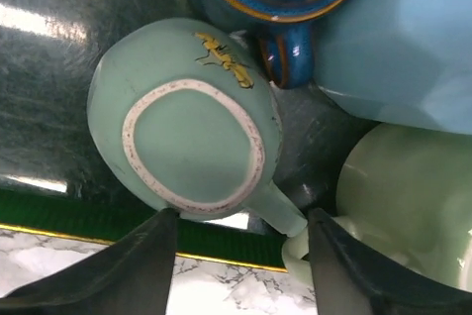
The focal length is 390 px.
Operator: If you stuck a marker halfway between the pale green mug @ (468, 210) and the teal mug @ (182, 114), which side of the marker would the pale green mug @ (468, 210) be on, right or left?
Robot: right
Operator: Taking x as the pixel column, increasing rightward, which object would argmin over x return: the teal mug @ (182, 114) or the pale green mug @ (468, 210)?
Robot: the teal mug
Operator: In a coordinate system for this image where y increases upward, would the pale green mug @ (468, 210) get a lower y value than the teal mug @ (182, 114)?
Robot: yes
